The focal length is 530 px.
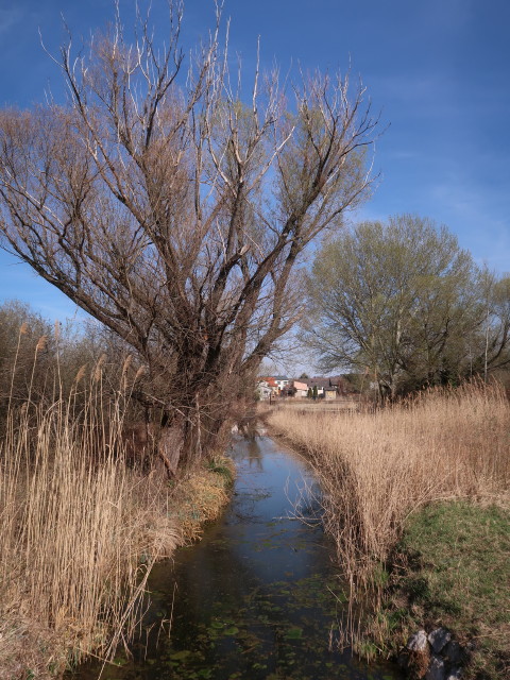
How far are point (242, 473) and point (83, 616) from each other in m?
9.97

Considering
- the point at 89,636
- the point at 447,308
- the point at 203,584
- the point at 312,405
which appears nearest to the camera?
the point at 89,636

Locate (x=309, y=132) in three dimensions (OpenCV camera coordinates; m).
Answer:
(0.77, -2.91, 7.47)

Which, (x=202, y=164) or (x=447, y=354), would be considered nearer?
(x=202, y=164)

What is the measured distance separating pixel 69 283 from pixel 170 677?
501 cm

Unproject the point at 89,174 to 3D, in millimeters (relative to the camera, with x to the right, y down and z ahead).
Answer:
(-2162, -2162, 6965)

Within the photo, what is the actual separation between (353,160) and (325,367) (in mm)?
13987

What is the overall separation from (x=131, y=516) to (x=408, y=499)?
3.28m

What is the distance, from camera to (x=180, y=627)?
473 centimetres

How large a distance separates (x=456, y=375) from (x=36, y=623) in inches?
824

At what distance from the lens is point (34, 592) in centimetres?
390

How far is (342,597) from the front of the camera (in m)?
5.32

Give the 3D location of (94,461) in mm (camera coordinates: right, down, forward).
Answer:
(-1641, 1240, 5426)

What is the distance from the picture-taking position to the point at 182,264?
750 cm

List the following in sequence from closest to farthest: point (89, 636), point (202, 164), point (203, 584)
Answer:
point (89, 636)
point (203, 584)
point (202, 164)

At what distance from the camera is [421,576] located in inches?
187

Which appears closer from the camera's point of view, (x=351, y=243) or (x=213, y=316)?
(x=213, y=316)

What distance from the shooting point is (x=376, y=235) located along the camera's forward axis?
22.0 metres

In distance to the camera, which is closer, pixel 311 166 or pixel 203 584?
pixel 203 584

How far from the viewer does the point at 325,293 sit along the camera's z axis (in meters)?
22.8

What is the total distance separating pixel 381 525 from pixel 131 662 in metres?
3.02

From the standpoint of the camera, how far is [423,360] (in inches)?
884

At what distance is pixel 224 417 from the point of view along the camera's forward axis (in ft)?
32.8
